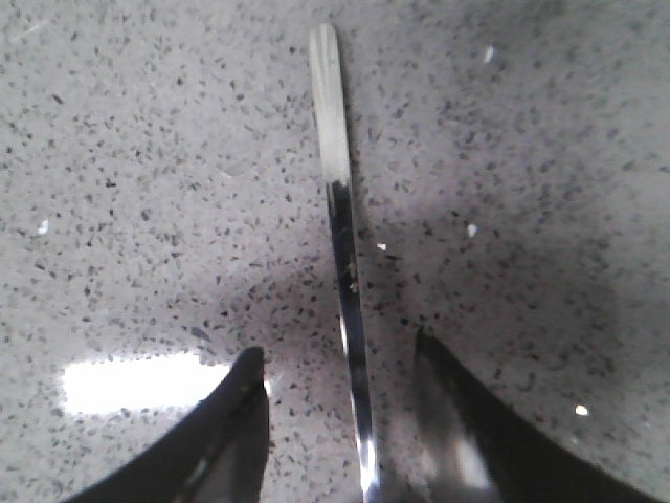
### Please report the distance between the lens and the spot at pixel <328, 57>.
6.0 inches

### Is the gap between the camera and the spot at pixel <342, 386> smaller than 3 inches?
nope

### Depth to the spot at pixel <631, 86>, please.
5.9 inches

### Looking at this photo, what's the depth of the spot at pixel <107, 366>?
6.2 inches

### Give the depth of the spot at pixel <414, 183> relative to the camera.
6.0 inches

### Work out how far the spot at pixel <347, 96> is from the camera's viewpoint.
6.0 inches

### The spot at pixel <481, 129> — depth?
6.0 inches

### How much distance lies between the spot at pixel <347, 96> and the spot at pixel <631, 86>, point to point?
3.2 inches

